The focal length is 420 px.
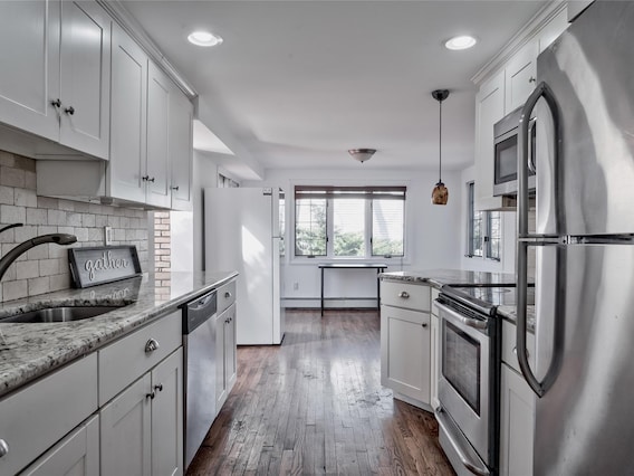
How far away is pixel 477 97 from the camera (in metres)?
2.82

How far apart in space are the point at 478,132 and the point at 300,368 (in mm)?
2403

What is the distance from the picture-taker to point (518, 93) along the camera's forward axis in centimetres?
225

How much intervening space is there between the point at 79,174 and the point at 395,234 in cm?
547

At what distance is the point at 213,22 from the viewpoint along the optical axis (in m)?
2.11

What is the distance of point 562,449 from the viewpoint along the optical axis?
40.0 inches

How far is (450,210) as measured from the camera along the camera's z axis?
22.5 feet

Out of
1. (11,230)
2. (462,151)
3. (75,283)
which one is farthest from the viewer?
(462,151)

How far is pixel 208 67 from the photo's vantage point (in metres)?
2.67

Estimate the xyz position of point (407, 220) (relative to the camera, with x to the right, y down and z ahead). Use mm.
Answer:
(1482, -282, 6824)

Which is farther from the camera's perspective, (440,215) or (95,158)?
(440,215)

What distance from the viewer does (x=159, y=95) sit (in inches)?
99.6

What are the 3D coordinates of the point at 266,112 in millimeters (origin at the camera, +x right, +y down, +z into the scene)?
(-436, -1080, 3620)

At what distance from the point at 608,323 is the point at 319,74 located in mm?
2341

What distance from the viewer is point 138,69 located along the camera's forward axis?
224 centimetres

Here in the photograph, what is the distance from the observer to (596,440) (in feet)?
2.92

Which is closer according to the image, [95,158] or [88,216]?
[95,158]

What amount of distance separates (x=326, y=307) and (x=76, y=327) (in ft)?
18.7

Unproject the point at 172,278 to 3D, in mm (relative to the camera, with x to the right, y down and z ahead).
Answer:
(-886, 250, 2588)

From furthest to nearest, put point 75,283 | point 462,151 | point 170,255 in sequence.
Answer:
point 462,151 → point 170,255 → point 75,283

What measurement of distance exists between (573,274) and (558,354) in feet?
0.68

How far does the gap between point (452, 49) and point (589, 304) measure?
6.25 feet

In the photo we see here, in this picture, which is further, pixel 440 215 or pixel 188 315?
pixel 440 215
